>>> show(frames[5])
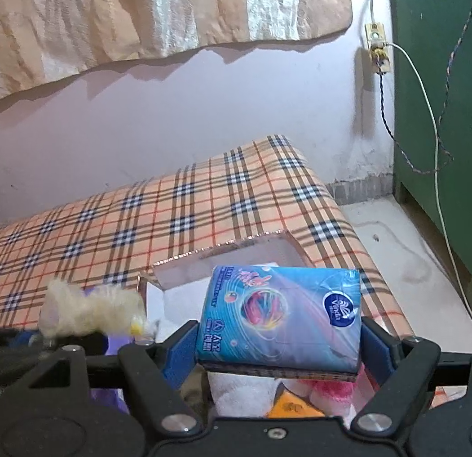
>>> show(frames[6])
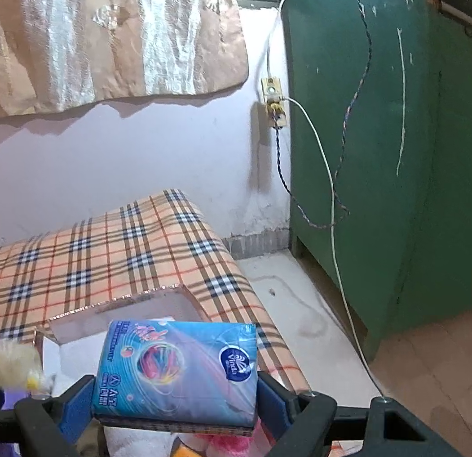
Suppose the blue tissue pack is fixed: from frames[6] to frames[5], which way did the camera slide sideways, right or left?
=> left
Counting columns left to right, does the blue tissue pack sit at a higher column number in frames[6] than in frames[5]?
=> no
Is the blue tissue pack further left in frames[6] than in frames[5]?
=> yes
